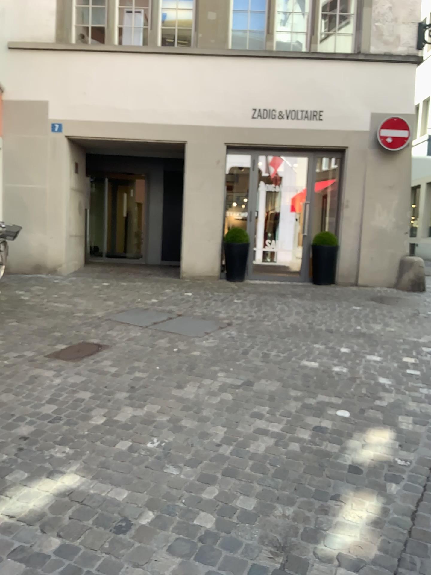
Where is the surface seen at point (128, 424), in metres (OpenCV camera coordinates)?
(-0.54, 0.85, 2.95)

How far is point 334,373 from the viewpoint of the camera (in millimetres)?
3975

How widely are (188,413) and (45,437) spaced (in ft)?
2.91

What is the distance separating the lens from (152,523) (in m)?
2.07

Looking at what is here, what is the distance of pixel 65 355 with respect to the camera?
13.9 feet

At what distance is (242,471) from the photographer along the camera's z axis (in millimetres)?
2484

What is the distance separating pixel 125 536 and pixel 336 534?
88 cm

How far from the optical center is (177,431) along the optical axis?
289 cm

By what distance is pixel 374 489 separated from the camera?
2.38m

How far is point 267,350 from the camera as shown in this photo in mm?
4574

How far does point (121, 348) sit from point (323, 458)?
7.90 feet

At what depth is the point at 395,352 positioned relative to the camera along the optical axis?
14.8 ft

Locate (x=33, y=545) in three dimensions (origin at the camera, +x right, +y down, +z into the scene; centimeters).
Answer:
(-74, 105, 194)

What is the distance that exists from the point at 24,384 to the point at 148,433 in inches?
49.0

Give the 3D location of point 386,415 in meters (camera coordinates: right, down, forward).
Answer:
(1.13, 0.86, 3.20)

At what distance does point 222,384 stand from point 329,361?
1.12 meters

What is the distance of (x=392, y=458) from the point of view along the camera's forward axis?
268cm
